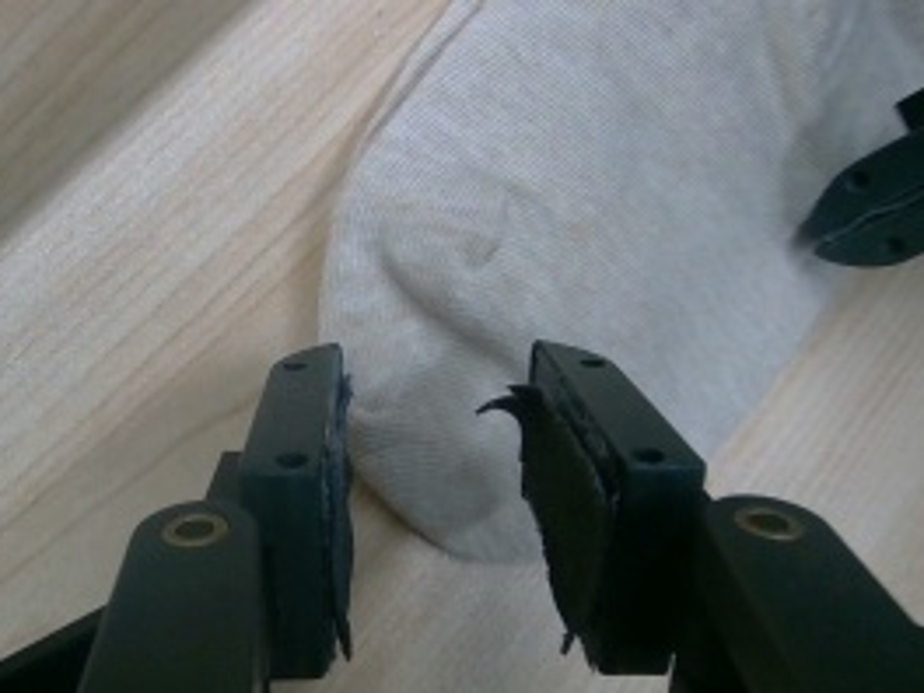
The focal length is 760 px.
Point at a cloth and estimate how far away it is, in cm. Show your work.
Pixel: (610, 141)
Edges: (407, 65), (808, 328)
Span in pixels = sqrt((808 - 407)^2 + (328 - 65)^2) = 480 px
Actual span ≈ 8.8 cm
Depth = focal length * actual span / span in pixels = 760 * 8.8 / 480 = 13.9 cm
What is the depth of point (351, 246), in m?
0.119
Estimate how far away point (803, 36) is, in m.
0.141
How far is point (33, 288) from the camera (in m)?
0.109
